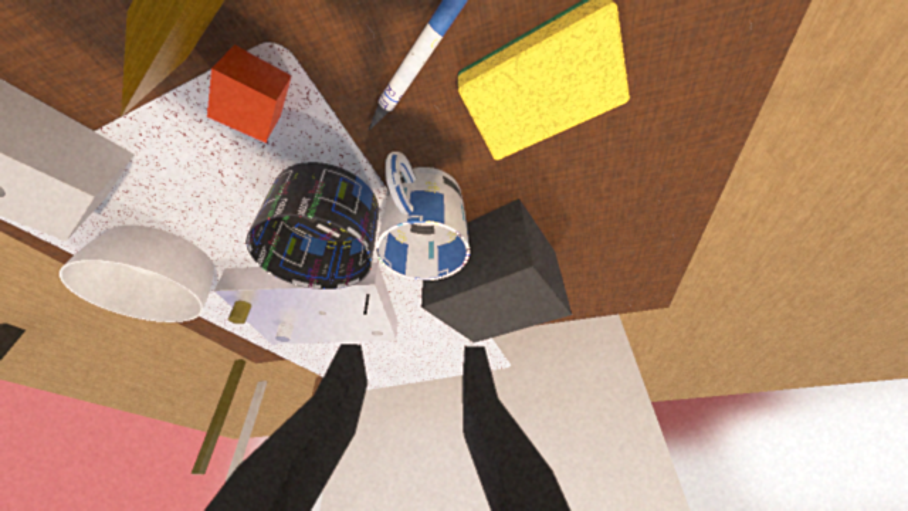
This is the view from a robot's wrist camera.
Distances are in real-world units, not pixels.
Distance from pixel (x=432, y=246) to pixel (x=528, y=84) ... 17.3cm
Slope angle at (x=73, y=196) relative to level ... 1°
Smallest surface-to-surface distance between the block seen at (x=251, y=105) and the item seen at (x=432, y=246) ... 7.9cm
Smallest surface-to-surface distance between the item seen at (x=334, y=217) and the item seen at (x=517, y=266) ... 5.8cm
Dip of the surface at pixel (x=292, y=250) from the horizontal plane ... 89°
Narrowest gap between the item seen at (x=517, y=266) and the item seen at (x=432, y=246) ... 1.4cm
